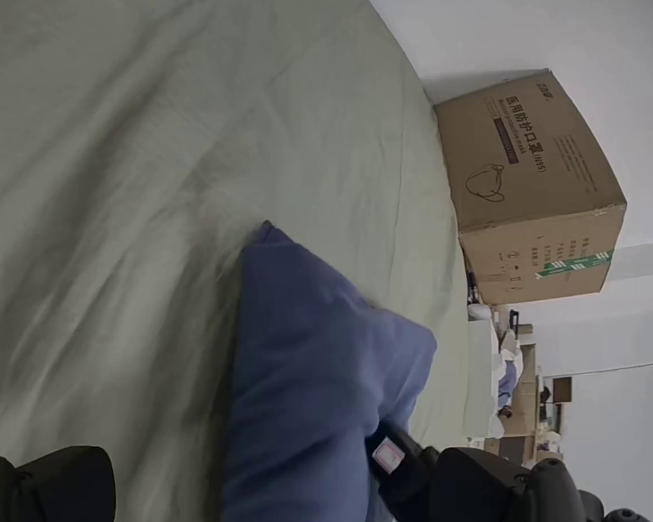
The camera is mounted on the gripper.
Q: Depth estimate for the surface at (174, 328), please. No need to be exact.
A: 128 mm
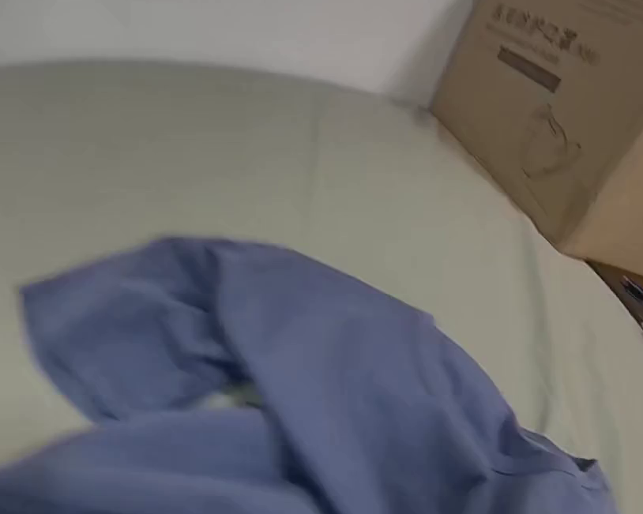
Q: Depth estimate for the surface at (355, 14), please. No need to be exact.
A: 943 mm
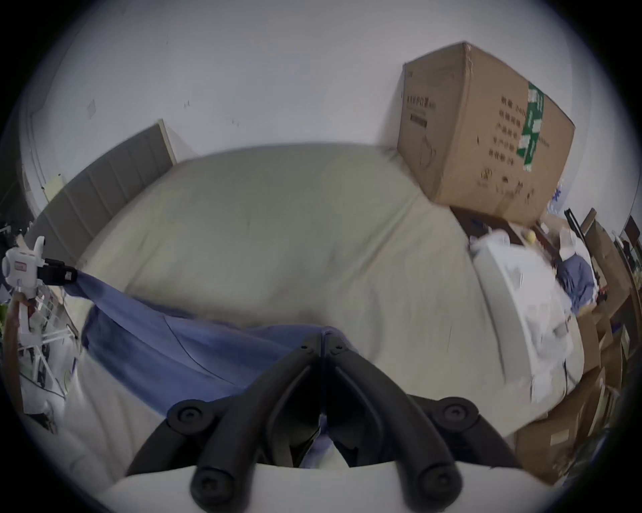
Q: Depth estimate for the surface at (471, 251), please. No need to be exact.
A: 361 mm
